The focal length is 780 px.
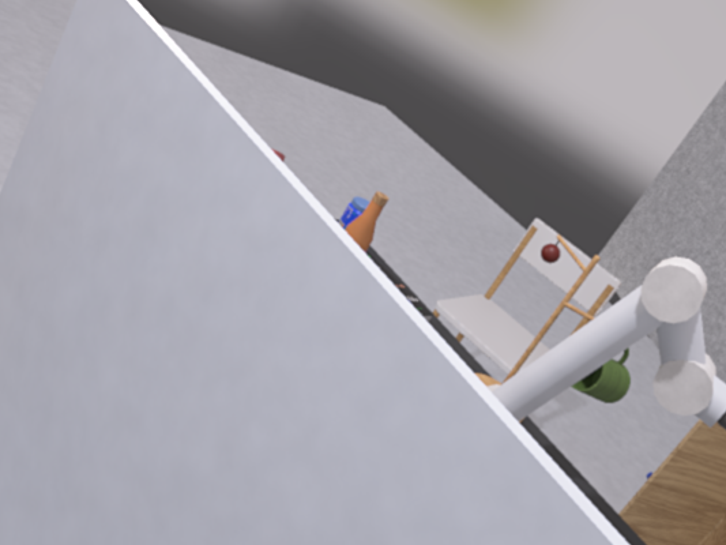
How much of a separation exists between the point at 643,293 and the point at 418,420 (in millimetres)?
515

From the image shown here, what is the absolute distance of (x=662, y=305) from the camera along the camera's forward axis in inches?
42.65

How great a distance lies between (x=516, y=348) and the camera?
290.7 cm

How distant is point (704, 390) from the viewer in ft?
3.636

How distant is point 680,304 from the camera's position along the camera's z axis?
1.072 metres

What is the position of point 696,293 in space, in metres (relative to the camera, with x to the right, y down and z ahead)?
(0.462, 0.030, 1.060)

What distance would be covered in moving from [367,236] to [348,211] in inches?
9.17

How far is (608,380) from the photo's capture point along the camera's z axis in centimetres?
134.5

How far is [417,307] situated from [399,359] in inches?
38.59

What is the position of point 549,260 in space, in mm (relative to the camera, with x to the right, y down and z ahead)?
(371, -23, 1534)

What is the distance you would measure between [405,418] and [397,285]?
3.409ft

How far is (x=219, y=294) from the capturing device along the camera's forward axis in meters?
0.962

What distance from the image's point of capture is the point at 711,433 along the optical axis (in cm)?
241.0

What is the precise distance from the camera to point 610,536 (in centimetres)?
59.4

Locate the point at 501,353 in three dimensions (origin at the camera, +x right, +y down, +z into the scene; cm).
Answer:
(50.0, 29.2, 279.0)

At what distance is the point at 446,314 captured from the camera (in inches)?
112.64

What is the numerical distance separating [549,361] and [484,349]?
1.600 metres
